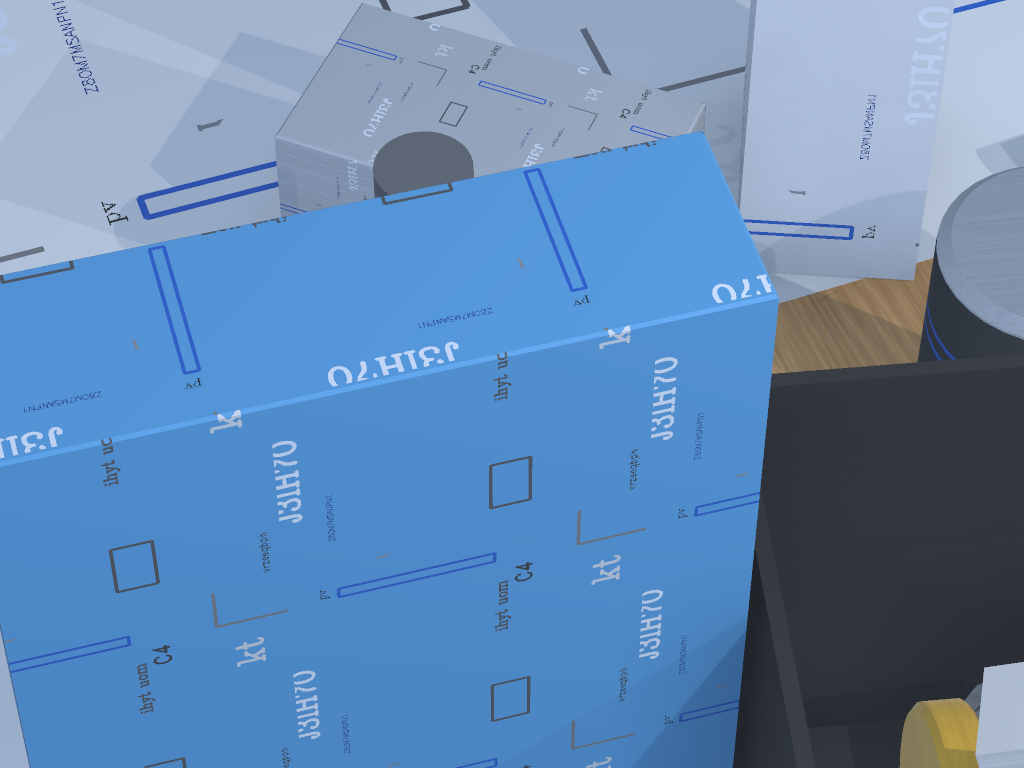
The camera sees point (x=866, y=162) at a depth of 105.1 centimeters.
The camera sees point (x=364, y=565) at a depth of 73.6 centimeters.
The camera sees point (x=400, y=362) at a depth of 69.1 centimeters.
The camera sees point (x=803, y=681) at a depth of 95.2 centimeters.
The camera sees point (x=521, y=132) at a depth of 103.7 centimeters.
The camera sees point (x=649, y=121) at a depth of 104.0 centimeters.
Point (x=838, y=530) lies at roughly 89.5 centimeters from the camera.
The vector from point (x=521, y=132) to point (x=838, y=530) has a length of 20.9 centimeters.
